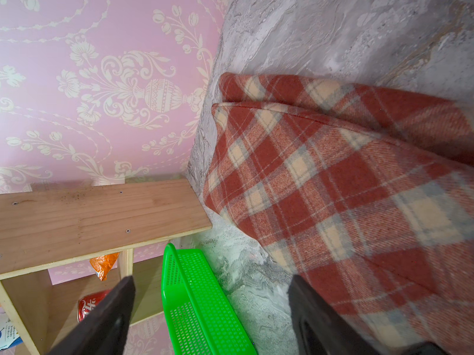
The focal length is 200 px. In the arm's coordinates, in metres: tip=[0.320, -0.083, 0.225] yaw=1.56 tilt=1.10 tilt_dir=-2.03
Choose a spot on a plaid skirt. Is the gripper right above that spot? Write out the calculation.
Plaid skirt: pixel (355, 185)
Spot straight below the gripper: (388, 225)
Gap right in the picture: about -0.029 m
Gap up in the picture: about 0.033 m
Picture right, in the arm's axes = (cos(yaw), sin(yaw)) = (cos(1.56), sin(1.56)) = (0.011, 1.000)
Picture up, in the arm's axes = (-sin(yaw), cos(yaw)) = (-1.000, 0.011)
Move = gap right * picture right + gap up * picture up = -0.029 * (0.011, 1.000) + 0.033 * (-1.000, 0.011) = (-0.033, -0.029) m
Goal = tip + move = (0.320, -0.083) + (-0.033, -0.029) = (0.287, -0.112) m
Length of the move = sqrt((-0.033)^2 + (-0.029)^2) = 0.044 m
Lined up (within 0.02 m)? 0.044 >= 0.02, so no
